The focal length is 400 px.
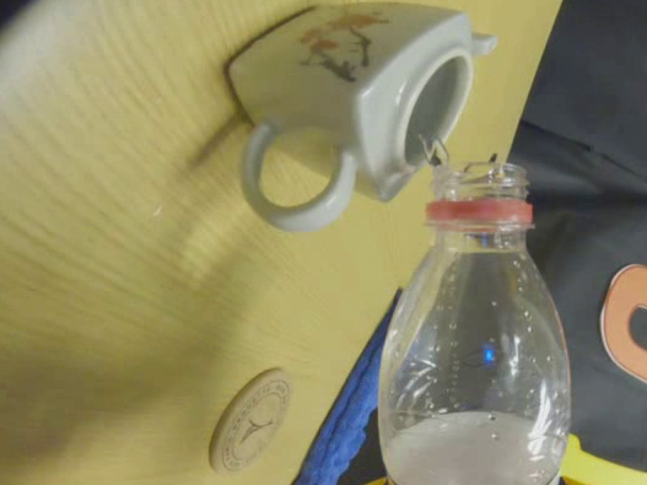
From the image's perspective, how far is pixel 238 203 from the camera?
0.249 meters

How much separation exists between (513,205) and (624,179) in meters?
1.019

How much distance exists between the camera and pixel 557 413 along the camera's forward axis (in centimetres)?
8.4

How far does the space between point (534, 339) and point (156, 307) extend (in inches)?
8.15

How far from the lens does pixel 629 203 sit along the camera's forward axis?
777mm

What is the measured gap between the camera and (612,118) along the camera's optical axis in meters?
0.757

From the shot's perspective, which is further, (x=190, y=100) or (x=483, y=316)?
(x=190, y=100)

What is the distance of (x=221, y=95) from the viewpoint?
194 millimetres

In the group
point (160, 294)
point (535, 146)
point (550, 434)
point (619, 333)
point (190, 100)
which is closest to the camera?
point (550, 434)

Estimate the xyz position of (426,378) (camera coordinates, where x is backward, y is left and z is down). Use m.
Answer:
(-0.096, -0.026, 0.041)

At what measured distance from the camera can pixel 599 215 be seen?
760 mm

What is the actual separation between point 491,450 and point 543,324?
4.2 centimetres

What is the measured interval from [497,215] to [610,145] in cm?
103.4

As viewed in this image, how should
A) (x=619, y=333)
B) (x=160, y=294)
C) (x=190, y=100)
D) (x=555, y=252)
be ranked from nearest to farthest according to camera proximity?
1. (x=190, y=100)
2. (x=160, y=294)
3. (x=619, y=333)
4. (x=555, y=252)

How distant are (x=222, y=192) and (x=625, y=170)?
1.043m

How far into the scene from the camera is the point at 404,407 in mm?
100

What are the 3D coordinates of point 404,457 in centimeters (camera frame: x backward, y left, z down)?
(-9.7, -1.9, 7.0)

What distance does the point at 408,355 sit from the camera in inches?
4.00

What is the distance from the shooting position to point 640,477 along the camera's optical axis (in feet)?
1.354

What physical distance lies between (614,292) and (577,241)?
0.507 ft

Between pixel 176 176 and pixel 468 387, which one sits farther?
pixel 176 176

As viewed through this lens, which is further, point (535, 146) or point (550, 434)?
point (535, 146)

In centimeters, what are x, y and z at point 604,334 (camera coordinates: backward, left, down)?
(-59.5, -53.3, 19.3)
